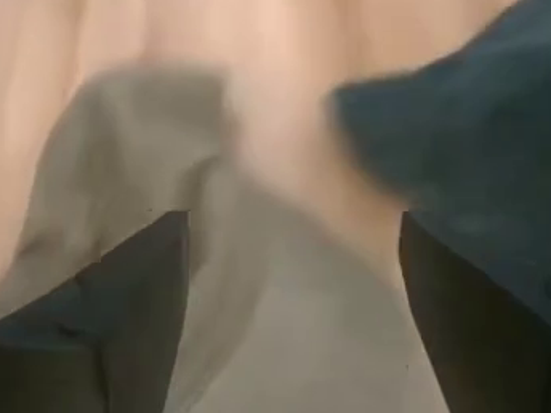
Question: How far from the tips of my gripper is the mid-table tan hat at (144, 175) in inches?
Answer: 5.6 inches

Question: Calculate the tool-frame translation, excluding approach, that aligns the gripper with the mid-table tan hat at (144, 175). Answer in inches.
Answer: left 2.4 inches / down 1.6 inches

